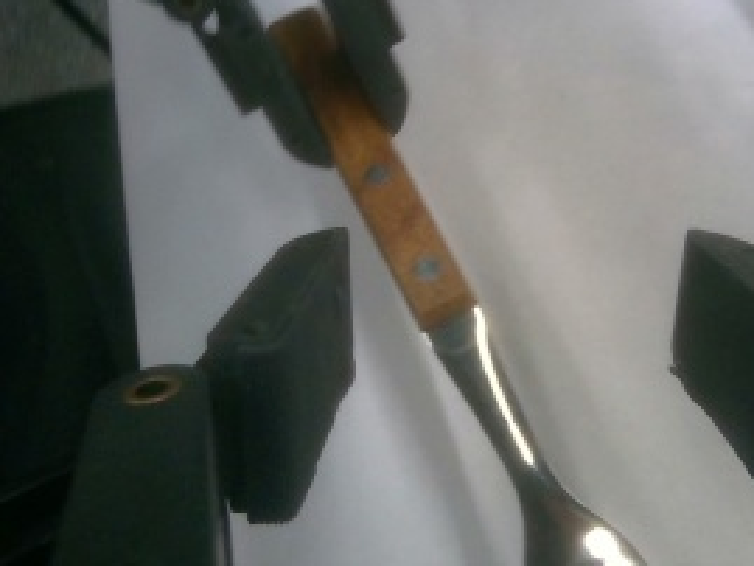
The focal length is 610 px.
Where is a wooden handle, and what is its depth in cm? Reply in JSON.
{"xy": [374, 175], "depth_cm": 13.9}
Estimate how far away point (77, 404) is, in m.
0.21
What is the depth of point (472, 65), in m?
0.21
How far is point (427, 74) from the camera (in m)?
0.20
